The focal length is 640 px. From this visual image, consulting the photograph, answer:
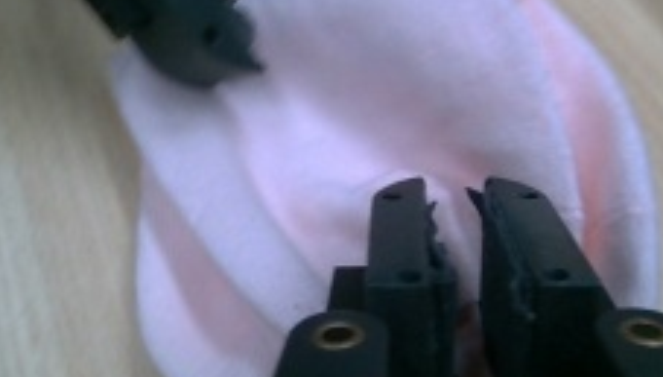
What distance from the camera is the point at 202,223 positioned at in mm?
108

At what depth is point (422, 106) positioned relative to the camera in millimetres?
102

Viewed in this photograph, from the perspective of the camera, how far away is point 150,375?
110mm

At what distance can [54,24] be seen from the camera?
14.9 cm

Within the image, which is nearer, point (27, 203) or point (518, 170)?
point (518, 170)

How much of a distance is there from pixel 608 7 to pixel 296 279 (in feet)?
0.372

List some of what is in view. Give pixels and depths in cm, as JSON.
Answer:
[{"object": "cloth", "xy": [398, 68], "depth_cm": 10.3}]

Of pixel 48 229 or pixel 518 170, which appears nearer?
pixel 518 170

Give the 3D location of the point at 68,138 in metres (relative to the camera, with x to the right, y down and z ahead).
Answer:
(-0.053, -0.010, 0.136)

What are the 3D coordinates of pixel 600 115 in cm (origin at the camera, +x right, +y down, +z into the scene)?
(4.5, -1.2, 10.2)

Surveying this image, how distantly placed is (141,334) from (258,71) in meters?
0.050

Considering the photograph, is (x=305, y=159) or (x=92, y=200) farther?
(x=92, y=200)

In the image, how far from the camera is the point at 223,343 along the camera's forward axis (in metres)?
0.101

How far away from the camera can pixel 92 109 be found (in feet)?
0.456

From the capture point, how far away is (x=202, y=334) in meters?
0.102

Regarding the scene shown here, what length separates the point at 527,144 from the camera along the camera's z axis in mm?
97

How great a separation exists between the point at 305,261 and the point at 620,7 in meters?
0.113

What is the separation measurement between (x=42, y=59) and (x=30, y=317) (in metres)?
0.057
